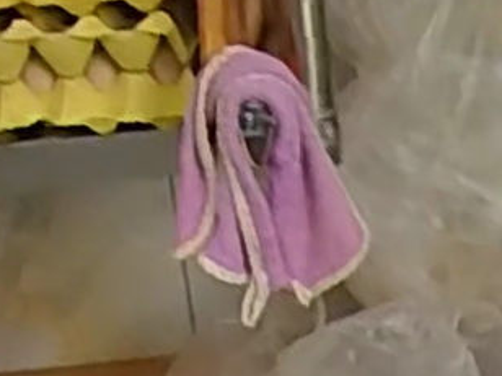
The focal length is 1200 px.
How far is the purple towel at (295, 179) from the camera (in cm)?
83.2
